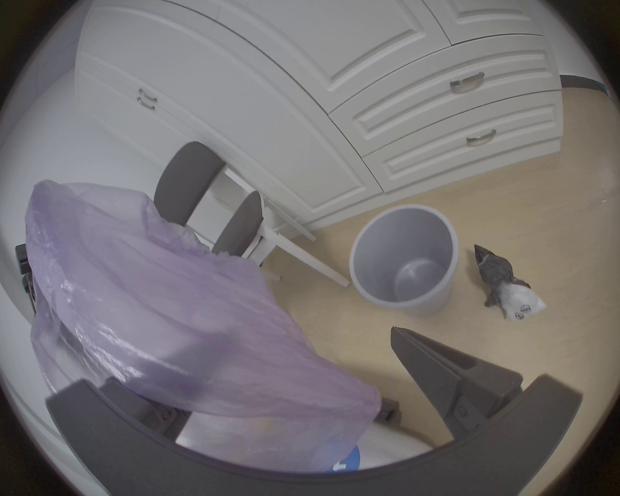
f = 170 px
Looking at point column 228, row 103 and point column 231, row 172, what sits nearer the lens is point column 228, row 103.
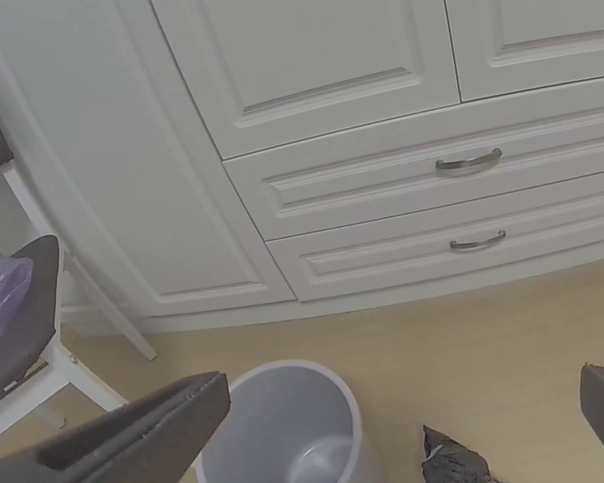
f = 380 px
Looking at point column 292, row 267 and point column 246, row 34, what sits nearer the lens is point column 246, row 34.
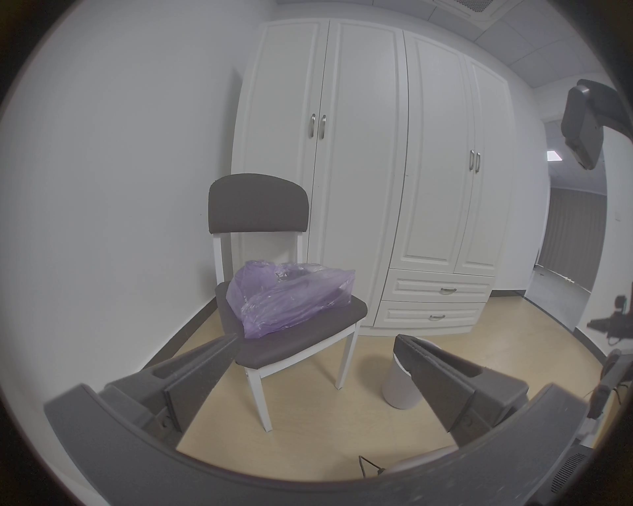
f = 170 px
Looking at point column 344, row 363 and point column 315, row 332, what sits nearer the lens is point column 315, row 332.
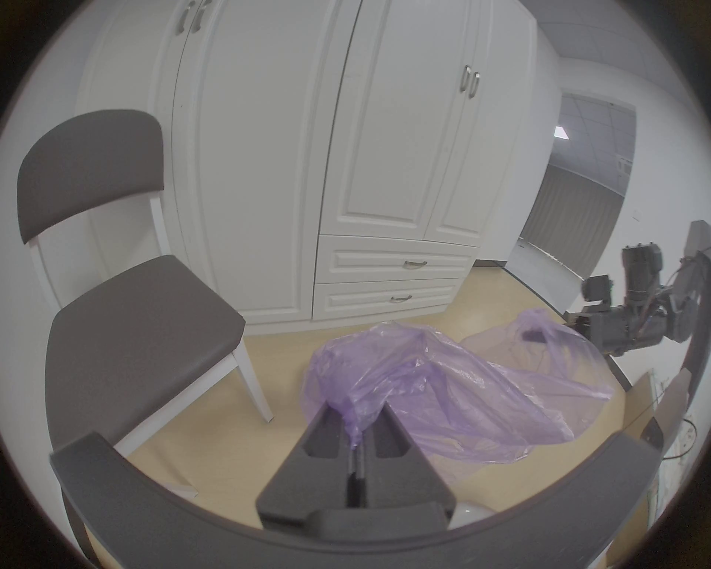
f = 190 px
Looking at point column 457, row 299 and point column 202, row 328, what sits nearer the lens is point column 202, row 328.
